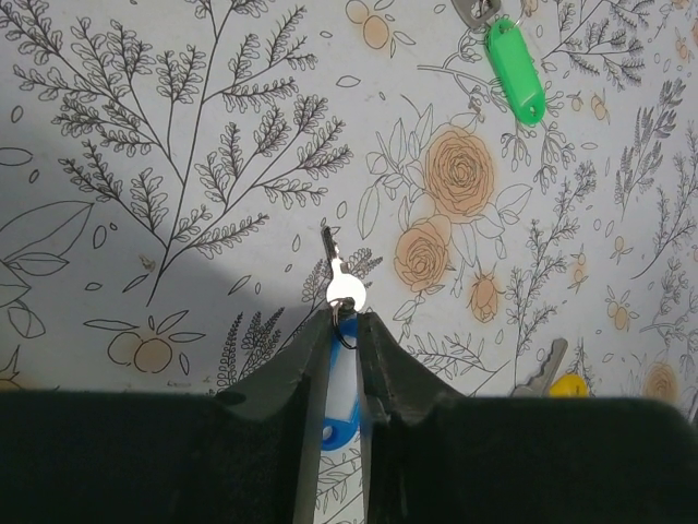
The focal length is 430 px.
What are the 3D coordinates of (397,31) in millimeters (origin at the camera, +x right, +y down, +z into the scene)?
(18, -93, 166)

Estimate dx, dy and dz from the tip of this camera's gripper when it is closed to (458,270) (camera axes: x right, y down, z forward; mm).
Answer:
(50, -18, 33)

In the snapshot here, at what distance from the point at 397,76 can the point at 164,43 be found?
8.5cm

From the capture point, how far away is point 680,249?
26.9 cm

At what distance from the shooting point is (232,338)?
0.452 feet

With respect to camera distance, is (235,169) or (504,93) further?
(504,93)

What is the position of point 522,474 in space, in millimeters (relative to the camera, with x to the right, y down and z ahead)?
(12, 15, 30)

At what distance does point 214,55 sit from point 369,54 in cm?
5.8

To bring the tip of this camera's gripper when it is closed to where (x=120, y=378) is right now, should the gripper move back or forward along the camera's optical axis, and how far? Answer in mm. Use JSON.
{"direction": "back", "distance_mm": 26}

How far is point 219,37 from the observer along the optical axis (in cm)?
13.4

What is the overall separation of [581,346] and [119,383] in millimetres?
215

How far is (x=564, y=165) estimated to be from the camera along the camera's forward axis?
214 millimetres

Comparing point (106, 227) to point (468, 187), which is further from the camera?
point (468, 187)

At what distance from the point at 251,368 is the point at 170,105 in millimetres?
87

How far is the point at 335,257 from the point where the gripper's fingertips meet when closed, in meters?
0.023

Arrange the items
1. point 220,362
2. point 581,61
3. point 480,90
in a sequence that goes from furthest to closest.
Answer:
point 581,61 > point 480,90 > point 220,362

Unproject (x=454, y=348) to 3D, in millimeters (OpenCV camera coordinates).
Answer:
(44, 35, 182)

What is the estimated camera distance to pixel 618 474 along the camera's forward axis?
3.0 centimetres

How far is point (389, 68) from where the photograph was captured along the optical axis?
164 mm

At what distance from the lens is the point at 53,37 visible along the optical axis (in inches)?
4.49

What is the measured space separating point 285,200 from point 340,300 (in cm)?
4.1

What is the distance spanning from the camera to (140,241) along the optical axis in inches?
4.91

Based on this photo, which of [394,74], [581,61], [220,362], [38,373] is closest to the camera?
[38,373]

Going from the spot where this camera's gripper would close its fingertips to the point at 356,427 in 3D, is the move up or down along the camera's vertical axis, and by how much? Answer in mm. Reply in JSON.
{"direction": "down", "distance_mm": 41}

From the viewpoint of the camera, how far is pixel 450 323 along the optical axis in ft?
0.593

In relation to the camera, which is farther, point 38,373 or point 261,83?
point 261,83

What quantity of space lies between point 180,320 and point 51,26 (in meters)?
0.088
